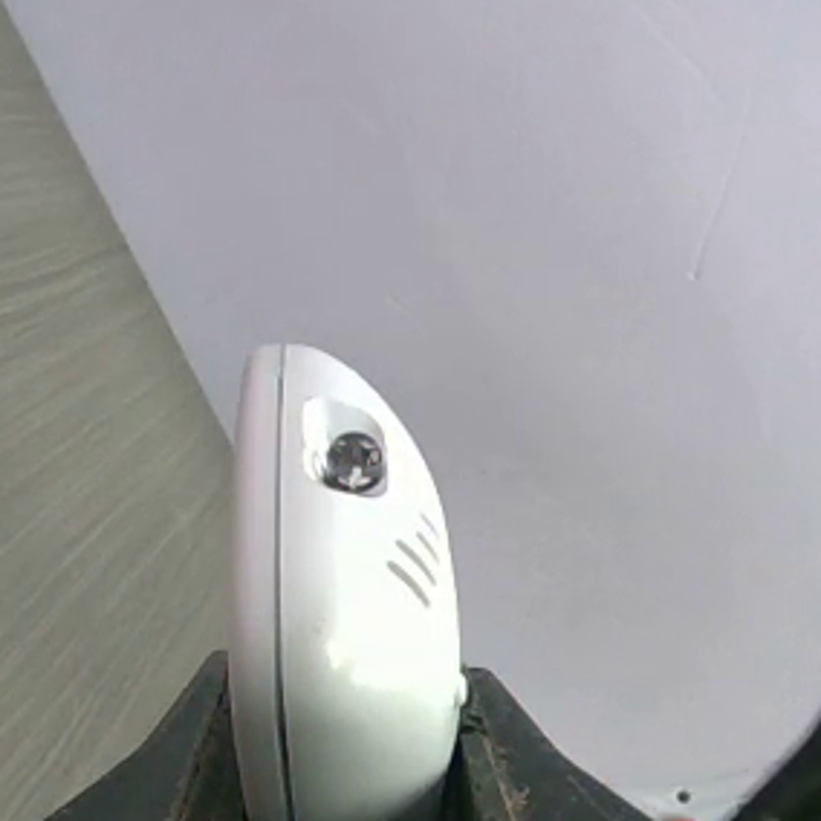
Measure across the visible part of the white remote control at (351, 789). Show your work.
Actual span: about 1.9 cm
Edge pixels: (244, 789), (443, 789)
Span in the image = 443 - 244 = 199 px
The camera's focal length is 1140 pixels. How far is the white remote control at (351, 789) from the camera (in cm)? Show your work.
Distance = focal length * actual span / span in the image = 1140 * 1.9 / 199 = 10.9 cm
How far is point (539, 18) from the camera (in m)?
0.651
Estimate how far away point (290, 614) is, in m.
0.097
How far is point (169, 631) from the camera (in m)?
0.540
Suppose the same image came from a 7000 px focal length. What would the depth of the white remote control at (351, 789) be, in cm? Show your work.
Distance = focal length * actual span / span in the image = 7000 * 1.9 / 199 = 66.8 cm
